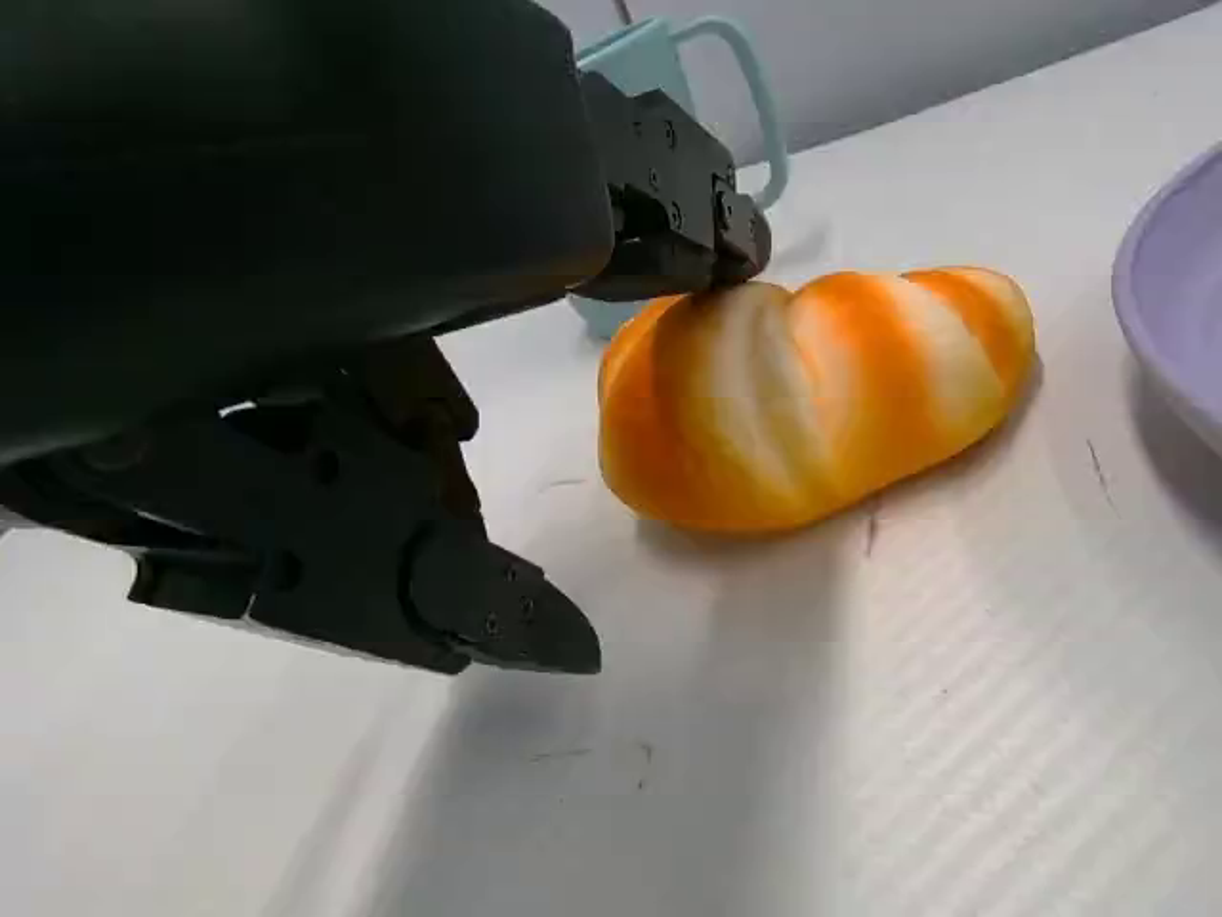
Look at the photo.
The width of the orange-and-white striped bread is 5 cm.
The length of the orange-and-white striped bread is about 9 cm.
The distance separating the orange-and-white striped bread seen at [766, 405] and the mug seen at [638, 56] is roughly 15 cm.
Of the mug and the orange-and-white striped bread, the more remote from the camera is the mug.
